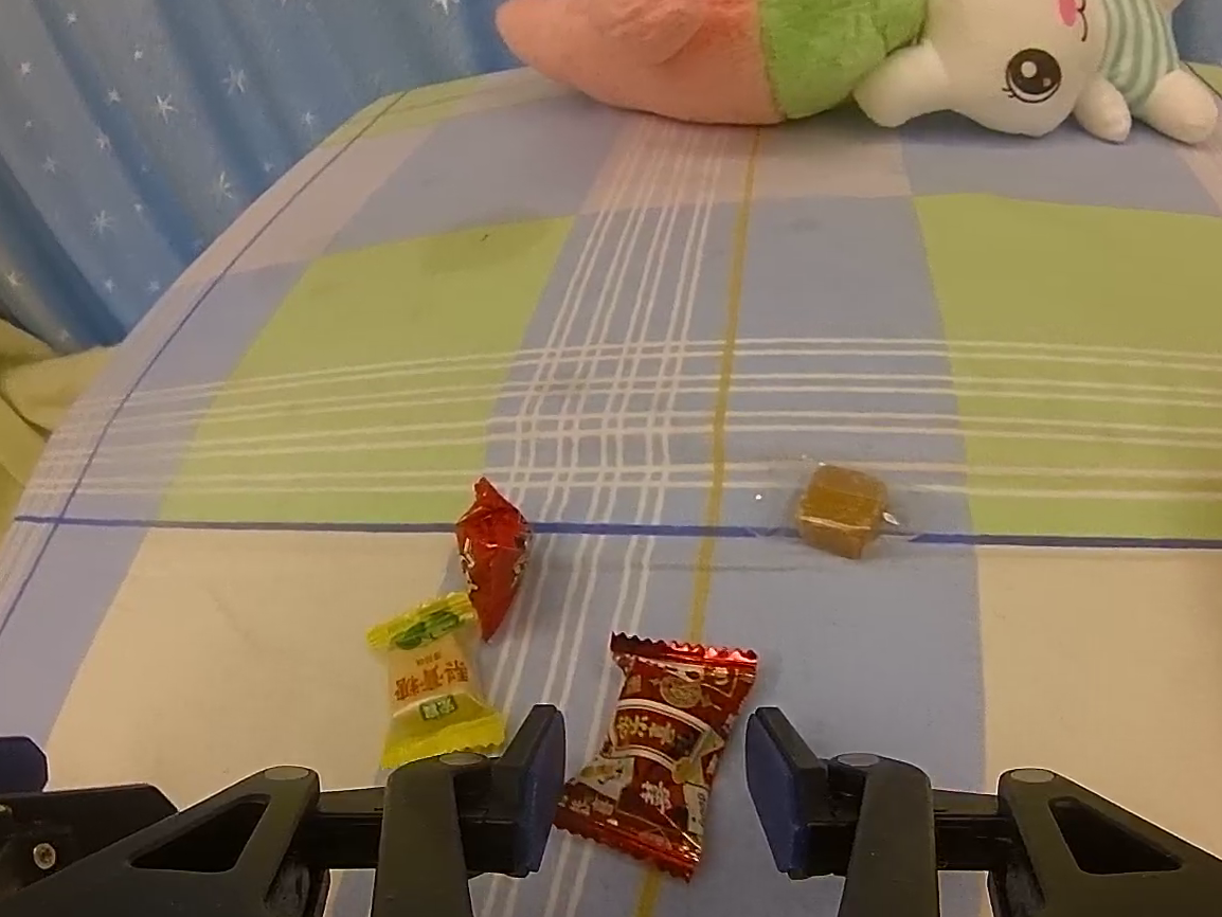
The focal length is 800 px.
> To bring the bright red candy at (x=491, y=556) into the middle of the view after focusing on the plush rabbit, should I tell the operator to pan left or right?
left
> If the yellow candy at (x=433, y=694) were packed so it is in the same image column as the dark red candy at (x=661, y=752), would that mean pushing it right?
yes
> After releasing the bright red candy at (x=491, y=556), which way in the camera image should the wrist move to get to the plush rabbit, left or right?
right
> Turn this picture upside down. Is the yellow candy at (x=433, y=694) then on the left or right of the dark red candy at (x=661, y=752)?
right
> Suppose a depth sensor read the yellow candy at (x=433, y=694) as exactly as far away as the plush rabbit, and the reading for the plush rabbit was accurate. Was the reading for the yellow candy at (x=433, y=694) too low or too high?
too high
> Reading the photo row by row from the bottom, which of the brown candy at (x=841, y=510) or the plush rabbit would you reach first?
the brown candy
